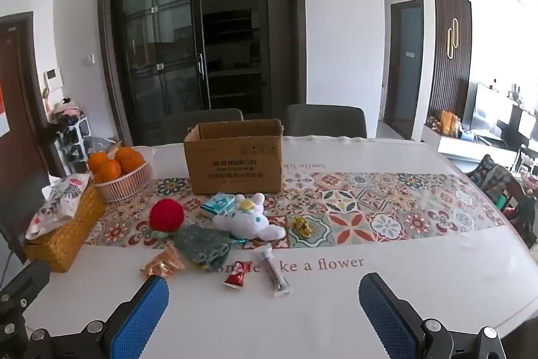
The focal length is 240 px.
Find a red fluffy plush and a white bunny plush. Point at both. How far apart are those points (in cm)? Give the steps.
Red fluffy plush: at (167, 215), depth ≈ 45.3 cm
White bunny plush: at (246, 220), depth ≈ 44.3 cm
Gap in the image plane ≈ 16.5 cm
Depth gap = 45.3 - 44.3 = 1.0 cm
Straight-line distance = √(gap in the image plane² + depth gap²) = √(16.5² + 1.0²) = 16.5 cm
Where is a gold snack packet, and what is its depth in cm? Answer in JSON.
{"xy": [163, 263], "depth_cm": 38.6}
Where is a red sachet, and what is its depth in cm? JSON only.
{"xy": [237, 275], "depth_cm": 38.4}
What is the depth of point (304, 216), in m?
0.522
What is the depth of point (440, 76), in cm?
189.3
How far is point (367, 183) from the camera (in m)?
0.619
